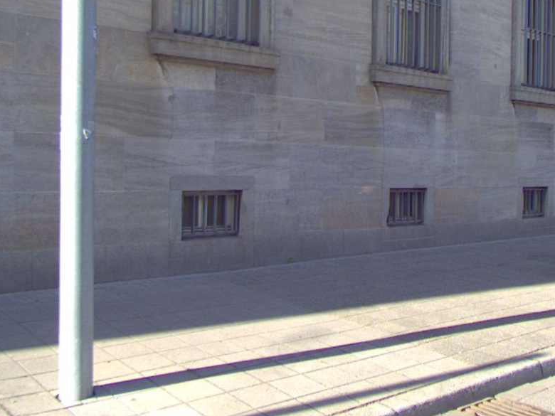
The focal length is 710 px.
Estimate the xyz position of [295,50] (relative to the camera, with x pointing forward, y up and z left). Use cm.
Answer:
(872, 189, -23)

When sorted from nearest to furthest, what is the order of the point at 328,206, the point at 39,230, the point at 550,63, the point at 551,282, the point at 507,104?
1. the point at 39,230
2. the point at 551,282
3. the point at 328,206
4. the point at 507,104
5. the point at 550,63

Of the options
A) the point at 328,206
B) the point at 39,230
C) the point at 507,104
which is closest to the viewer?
the point at 39,230

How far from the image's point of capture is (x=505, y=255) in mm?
9733

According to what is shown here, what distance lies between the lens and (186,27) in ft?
26.5

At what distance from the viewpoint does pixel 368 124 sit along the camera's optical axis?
9.57 meters

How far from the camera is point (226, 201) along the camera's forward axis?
8.30 metres

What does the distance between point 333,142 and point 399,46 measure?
1.86 m

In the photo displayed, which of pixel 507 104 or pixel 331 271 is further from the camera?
pixel 507 104

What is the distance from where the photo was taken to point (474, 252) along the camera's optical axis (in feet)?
32.5

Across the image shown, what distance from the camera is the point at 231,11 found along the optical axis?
331 inches

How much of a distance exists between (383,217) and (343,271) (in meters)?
1.82

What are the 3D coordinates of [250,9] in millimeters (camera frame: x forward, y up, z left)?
(8172, 2240, 311)

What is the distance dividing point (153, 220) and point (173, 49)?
1.77m

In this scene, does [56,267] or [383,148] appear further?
[383,148]

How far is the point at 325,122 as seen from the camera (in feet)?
29.9

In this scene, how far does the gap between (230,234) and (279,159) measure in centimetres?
108

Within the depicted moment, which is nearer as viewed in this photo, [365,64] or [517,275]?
[517,275]

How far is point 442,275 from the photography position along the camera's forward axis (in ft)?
26.9

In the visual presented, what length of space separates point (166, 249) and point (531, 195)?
7.34 metres

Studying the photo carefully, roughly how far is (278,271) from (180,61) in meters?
2.52

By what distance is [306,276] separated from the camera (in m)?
7.86

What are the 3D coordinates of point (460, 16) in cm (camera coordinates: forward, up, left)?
(1066, 284, -283)
